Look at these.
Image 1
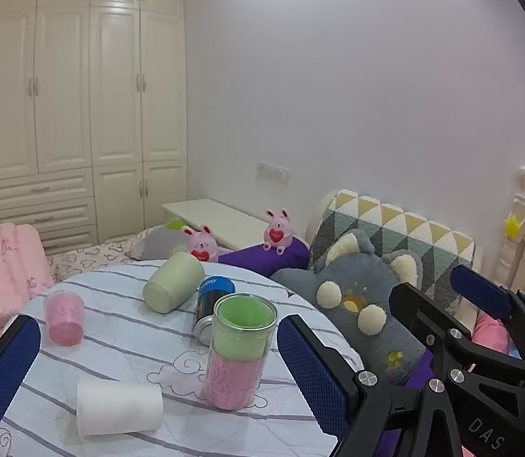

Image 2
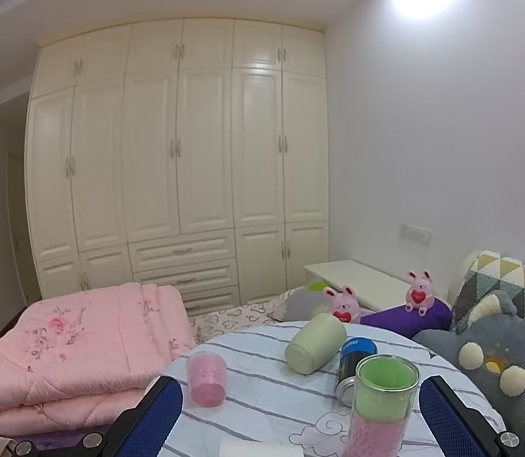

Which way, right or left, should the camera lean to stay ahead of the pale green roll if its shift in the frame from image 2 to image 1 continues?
Left
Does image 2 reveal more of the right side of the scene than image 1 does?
No
